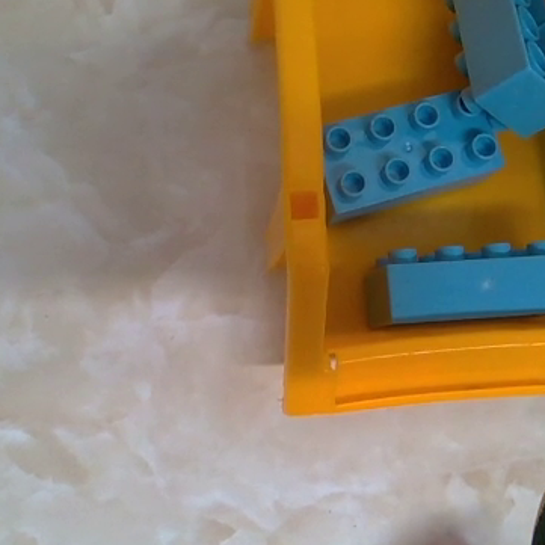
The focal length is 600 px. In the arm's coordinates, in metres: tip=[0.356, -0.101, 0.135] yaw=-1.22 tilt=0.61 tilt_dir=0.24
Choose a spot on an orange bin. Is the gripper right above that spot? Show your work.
Orange bin: pixel (301, 305)
Where the gripper would land: (216, 437)
Gap right in the image ≈ 0.019 m
Gap up in the image ≈ 0.040 m
Image right, in the arm's axes = (cos(yaw), sin(yaw)) = (cos(-1.22), sin(-1.22)) = (0.344, -0.939)
Image up, in the arm's axes = (-sin(yaw), cos(yaw)) = (0.939, 0.344)
Move = gap right × image right + gap up × image up = 0.019 × (0.344, -0.939) + 0.040 × (0.939, 0.344) = (0.044, -0.004) m
New position = tip + move = (0.356, -0.101) + (0.044, -0.004) = (0.400, -0.105) m
Distance to move = √(0.044² + (-0.004)²) = 0.044 m
Lined up (within 0.02 m)? 0.044 ≥ 0.02, so no
